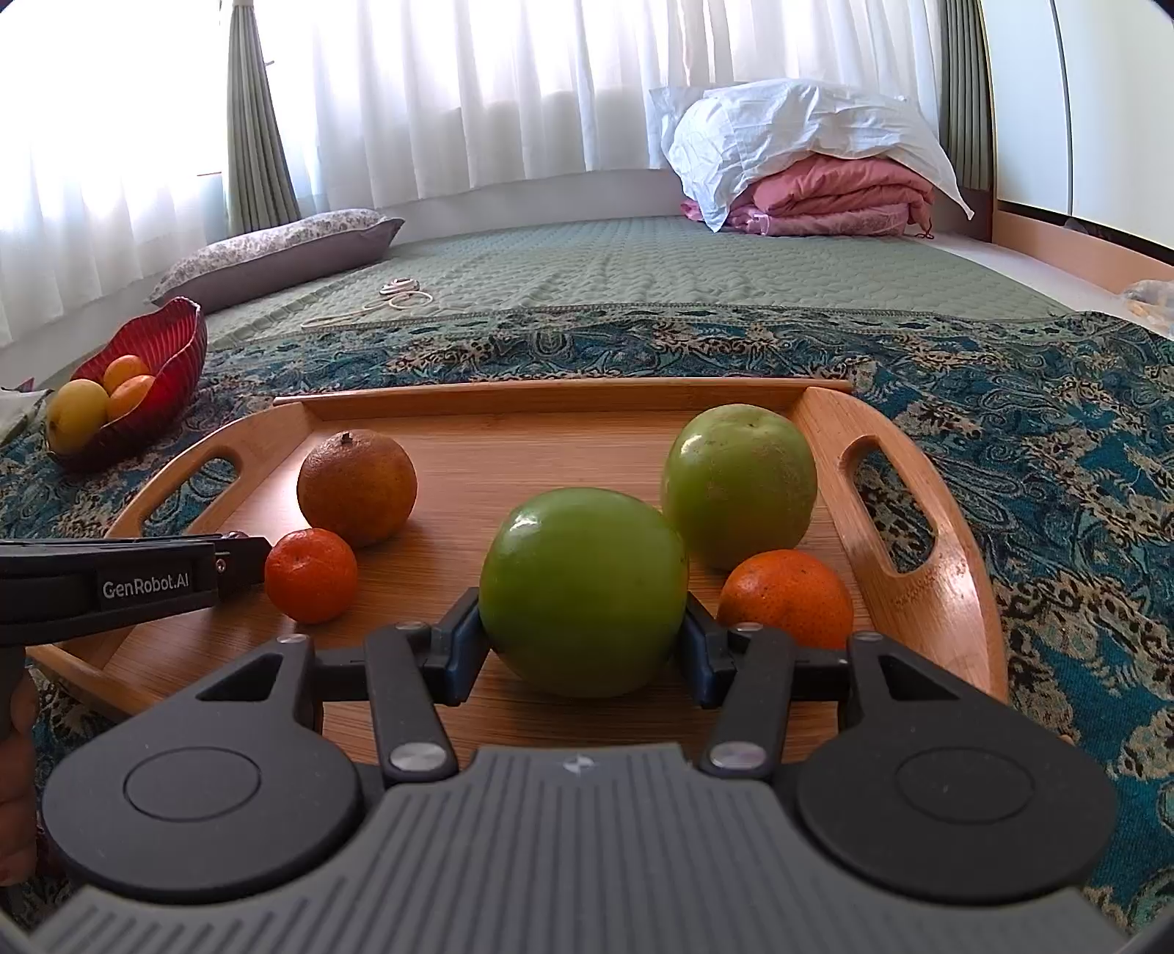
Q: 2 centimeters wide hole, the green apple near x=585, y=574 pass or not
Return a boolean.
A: False
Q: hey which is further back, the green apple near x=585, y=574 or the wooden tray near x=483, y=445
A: The wooden tray is further.
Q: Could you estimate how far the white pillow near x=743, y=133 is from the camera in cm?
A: Estimated at 106 centimeters.
